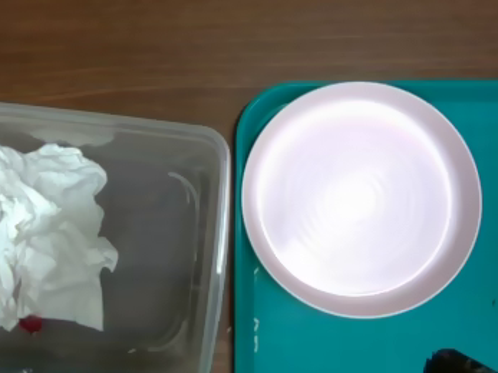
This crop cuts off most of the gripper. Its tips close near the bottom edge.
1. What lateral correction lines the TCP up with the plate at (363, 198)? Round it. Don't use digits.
Thirteen centimetres right.
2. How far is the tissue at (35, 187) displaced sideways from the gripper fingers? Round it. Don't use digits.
Thirteen centimetres left.
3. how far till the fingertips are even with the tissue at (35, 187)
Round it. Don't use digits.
Twenty-five centimetres.
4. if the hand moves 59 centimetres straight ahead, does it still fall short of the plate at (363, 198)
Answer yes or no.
No.
